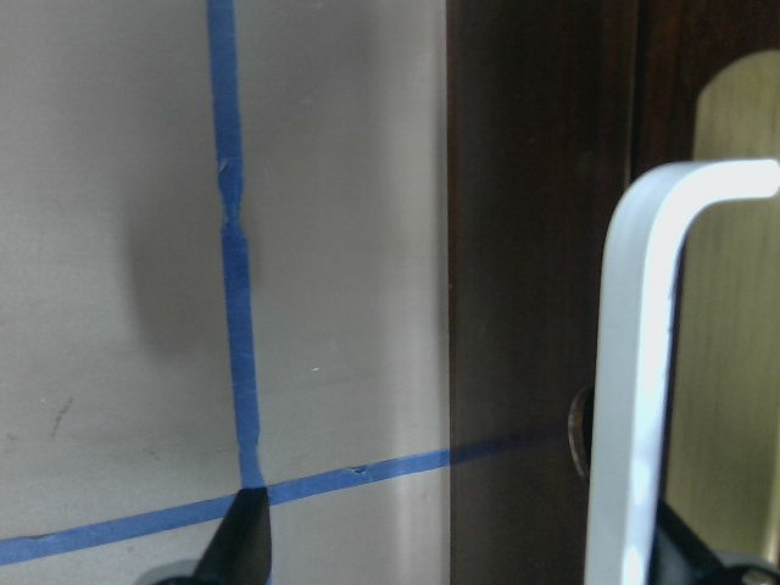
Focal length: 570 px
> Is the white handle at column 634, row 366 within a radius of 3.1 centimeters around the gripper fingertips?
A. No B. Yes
A.
